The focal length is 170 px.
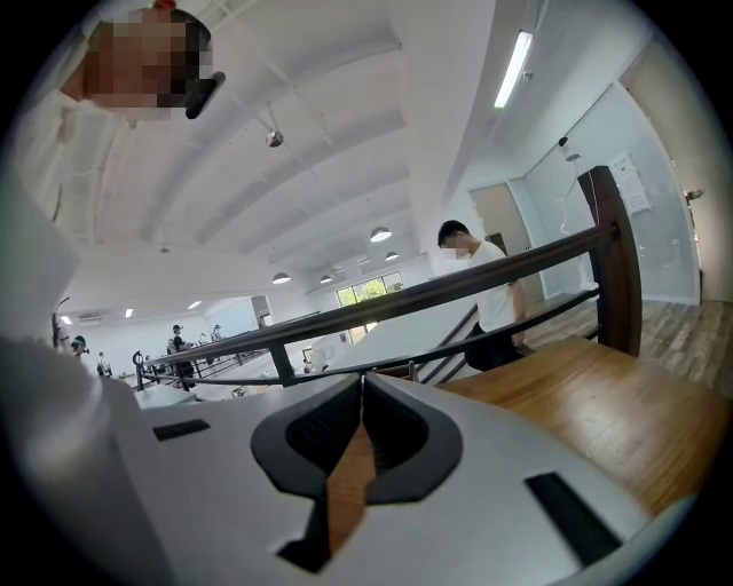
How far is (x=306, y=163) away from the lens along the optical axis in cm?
287.1

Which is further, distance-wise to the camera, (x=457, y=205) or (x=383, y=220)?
(x=383, y=220)

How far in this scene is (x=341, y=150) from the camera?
109.69 inches

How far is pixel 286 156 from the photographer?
2.561 metres

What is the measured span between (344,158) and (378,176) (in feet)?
3.582

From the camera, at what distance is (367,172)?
354.3 centimetres

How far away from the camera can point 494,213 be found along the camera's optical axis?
2657 millimetres

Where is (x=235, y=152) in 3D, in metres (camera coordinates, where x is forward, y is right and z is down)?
(2.013, -2.114, -2.304)

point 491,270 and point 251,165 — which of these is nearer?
point 491,270

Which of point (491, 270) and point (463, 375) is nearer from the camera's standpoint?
point (491, 270)

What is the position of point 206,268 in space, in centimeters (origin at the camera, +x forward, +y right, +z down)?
(412.5, -466.4, -70.2)

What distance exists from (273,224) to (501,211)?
17.934 ft

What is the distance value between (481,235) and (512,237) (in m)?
0.658

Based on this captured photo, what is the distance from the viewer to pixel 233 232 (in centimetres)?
399.1

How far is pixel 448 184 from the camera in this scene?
2.164 metres

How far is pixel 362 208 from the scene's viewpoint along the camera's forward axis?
4.868 metres

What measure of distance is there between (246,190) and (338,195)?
217.2 centimetres

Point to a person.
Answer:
(495, 309)
